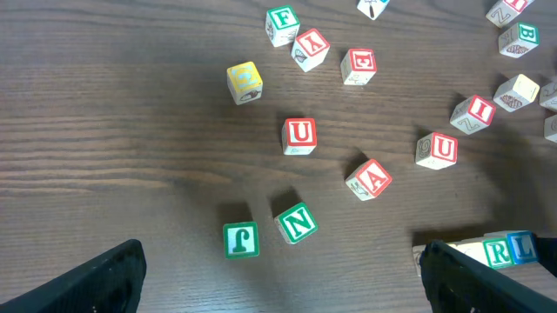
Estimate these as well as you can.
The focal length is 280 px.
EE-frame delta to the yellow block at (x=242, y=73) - 4.0 cm to the left; 2.1 cm up; 23.4 cm forward
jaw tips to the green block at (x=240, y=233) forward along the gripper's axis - 12.6 cm
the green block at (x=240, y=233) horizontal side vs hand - left
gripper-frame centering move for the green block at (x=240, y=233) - 3.5 cm to the left; 10.0 cm down
